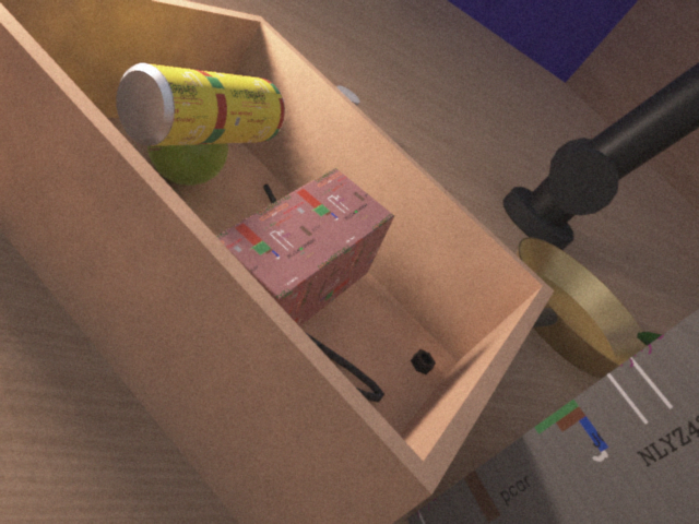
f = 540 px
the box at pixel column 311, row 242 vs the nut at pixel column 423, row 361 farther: The nut
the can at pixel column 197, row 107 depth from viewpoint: 37.0 cm
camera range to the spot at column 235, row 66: 57.4 cm
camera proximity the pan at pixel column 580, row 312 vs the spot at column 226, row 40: The spot at column 226, row 40
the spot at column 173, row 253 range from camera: 27.6 cm
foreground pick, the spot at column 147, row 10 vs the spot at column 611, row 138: The spot at column 147, row 10
